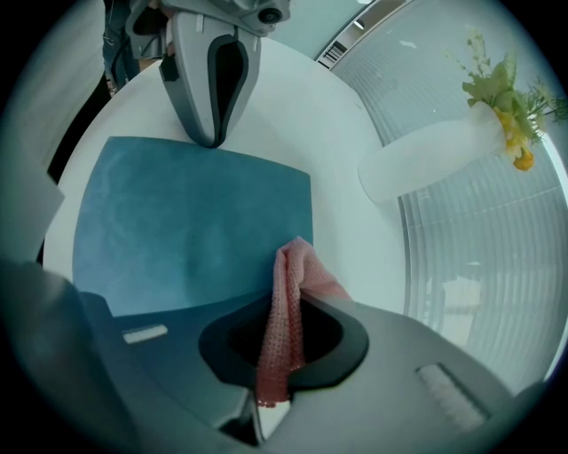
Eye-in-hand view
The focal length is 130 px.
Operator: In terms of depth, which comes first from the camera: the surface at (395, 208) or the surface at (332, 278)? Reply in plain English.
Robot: Pretty sure it's the surface at (332, 278).
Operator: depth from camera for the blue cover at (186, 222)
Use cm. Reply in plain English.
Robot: 8.5 centimetres or so.
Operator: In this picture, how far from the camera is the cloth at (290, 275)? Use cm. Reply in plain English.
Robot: It's 10.3 centimetres away.
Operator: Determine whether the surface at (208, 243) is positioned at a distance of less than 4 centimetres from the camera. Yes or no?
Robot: No.
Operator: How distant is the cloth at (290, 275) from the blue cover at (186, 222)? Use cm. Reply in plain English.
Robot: It comes to 8.9 centimetres.
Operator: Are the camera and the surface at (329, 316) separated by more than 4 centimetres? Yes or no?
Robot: Yes.
